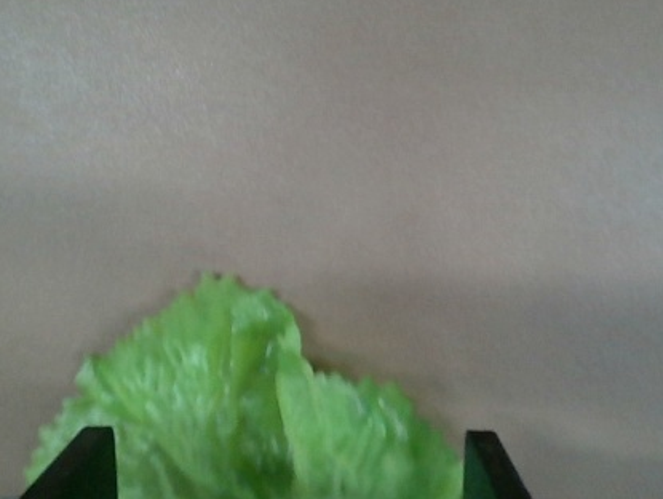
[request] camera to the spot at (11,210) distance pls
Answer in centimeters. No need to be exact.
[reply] 17
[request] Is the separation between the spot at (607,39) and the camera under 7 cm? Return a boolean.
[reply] False
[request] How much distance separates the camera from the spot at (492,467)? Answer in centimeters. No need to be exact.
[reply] 13
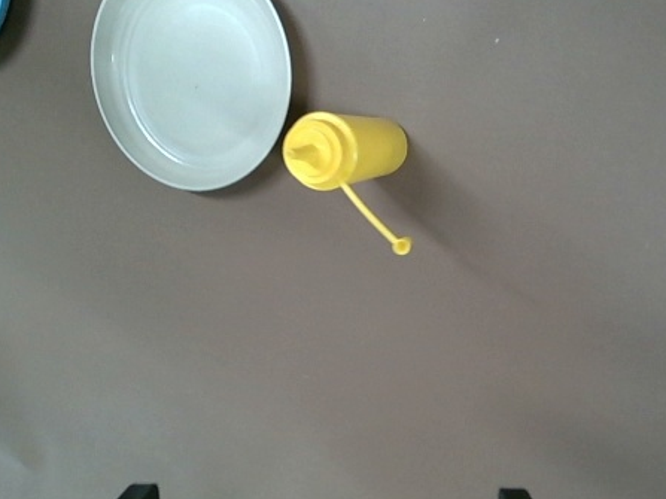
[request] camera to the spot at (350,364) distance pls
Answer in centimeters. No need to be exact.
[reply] 54
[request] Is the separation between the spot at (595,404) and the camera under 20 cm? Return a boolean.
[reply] False
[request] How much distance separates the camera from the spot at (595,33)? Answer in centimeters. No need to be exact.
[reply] 41
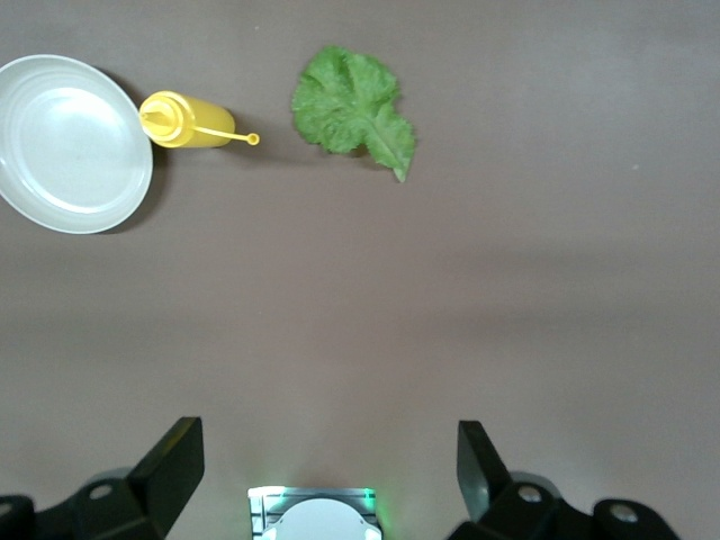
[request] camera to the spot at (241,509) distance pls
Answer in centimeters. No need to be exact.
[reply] 68
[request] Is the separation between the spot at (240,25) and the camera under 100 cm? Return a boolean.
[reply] True
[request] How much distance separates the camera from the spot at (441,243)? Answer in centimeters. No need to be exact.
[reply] 56
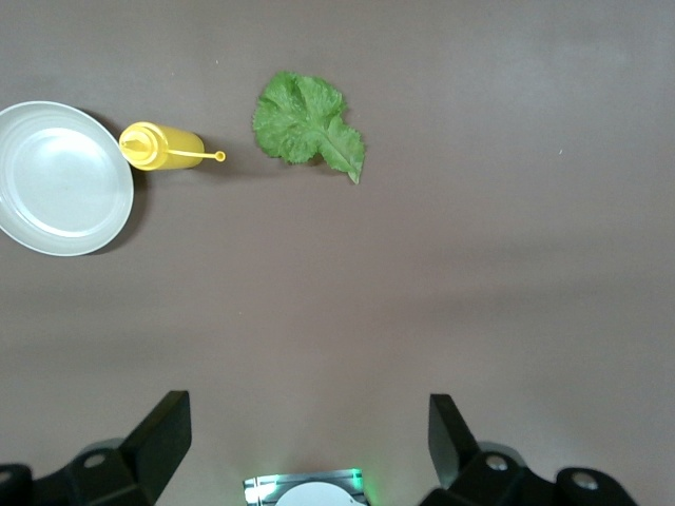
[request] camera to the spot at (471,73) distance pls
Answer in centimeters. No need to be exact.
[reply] 54
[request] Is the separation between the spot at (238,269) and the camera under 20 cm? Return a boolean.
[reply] False
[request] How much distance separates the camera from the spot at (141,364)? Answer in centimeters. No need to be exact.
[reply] 62
